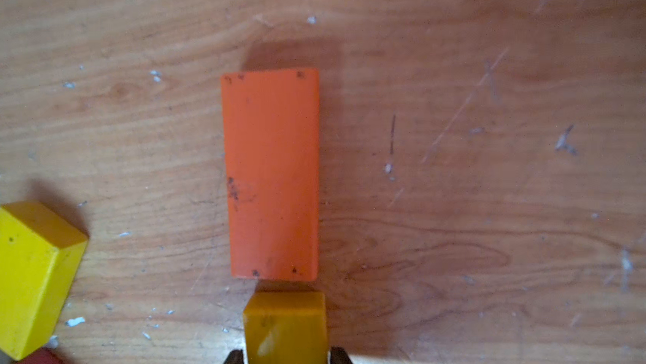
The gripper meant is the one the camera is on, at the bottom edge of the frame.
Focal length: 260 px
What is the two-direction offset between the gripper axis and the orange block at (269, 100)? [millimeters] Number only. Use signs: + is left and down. [+6, -83]
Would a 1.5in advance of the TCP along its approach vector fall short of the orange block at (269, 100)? no
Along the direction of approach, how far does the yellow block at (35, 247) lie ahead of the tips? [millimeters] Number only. 21
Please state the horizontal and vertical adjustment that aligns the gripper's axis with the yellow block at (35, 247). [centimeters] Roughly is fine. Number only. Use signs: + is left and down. [+10, -3]
